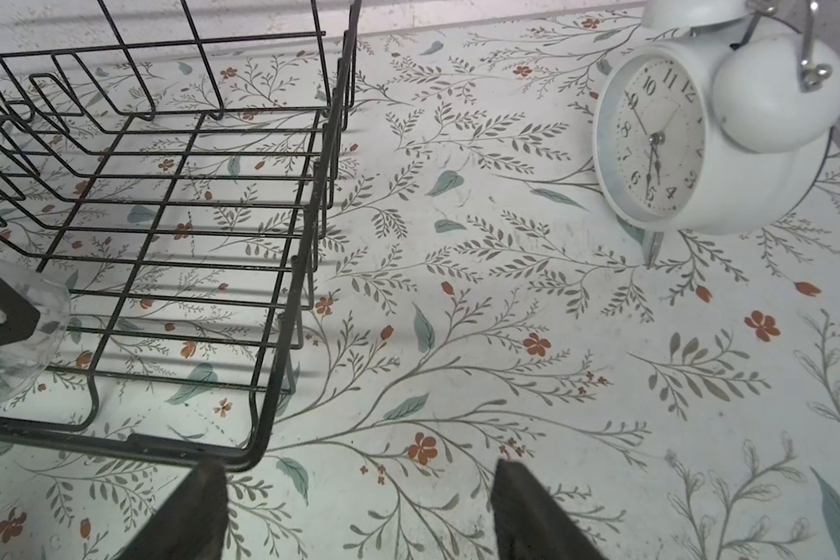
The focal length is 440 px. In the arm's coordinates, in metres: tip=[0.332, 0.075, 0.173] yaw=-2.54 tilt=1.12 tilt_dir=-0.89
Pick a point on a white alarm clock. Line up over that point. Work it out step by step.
White alarm clock: at (716, 125)
Where the gripper would land: (412, 544)
Gap right in the image ≈ 0.166 m
Gap up in the image ≈ 0.148 m
Image right, in the arm's axes = (cos(yaw), sin(yaw)) = (cos(-2.54), sin(-2.54)) = (-0.824, -0.566)
Image up, in the arm's axes = (-sin(yaw), cos(yaw)) = (0.566, -0.824)
Move = gap right · image right + gap up · image up = 0.166 · (-0.824, -0.566) + 0.148 · (0.566, -0.824) = (-0.053, -0.216) m
New position = tip + move = (0.332, 0.075) + (-0.053, -0.216) = (0.279, -0.141) m
Length of the move = √((-0.053)² + (-0.216)²) = 0.222 m
Lined up to begin with (within 0.02 m)? 0.222 ≥ 0.02, so no
